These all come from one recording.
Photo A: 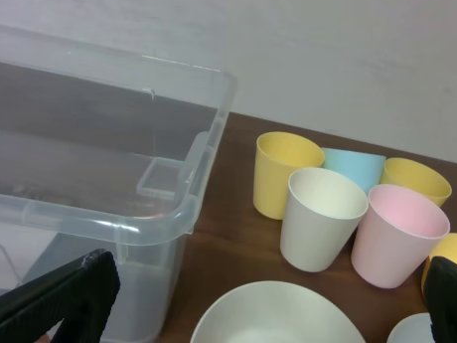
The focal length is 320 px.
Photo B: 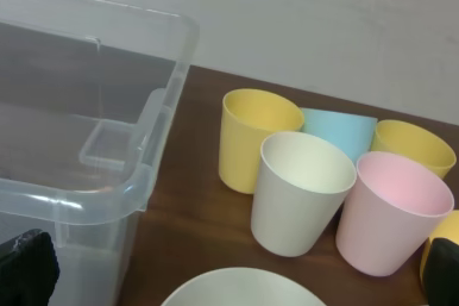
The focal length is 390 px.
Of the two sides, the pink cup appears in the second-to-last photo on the right.
